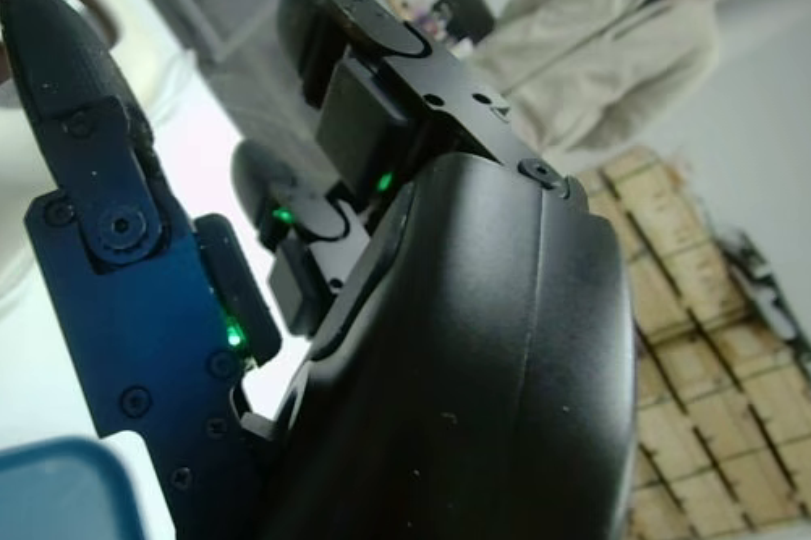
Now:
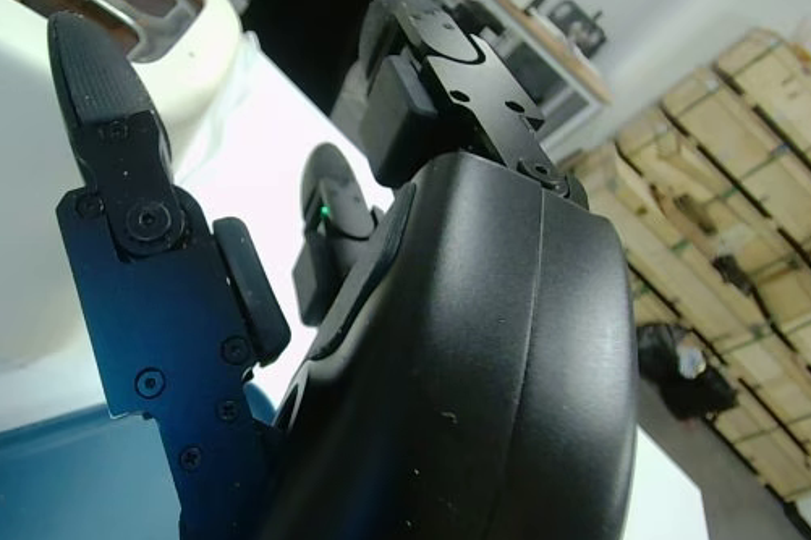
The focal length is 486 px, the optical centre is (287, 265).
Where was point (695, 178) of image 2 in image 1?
hidden
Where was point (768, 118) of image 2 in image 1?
[636, 224]
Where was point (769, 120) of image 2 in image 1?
[638, 225]
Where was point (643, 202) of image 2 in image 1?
hidden
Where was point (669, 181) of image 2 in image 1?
hidden
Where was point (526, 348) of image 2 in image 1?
on the gripper
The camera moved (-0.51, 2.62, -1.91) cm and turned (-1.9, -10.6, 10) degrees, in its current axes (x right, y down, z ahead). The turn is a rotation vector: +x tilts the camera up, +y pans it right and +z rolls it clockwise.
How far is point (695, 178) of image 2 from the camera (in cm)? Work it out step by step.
In image 1: hidden, so can't triangulate
Depth ~ 238.2 cm
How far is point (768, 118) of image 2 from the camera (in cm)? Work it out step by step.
In image 1: (636, 224)
Lens distortion: too large to triangulate
Depth ~ 223.5 cm
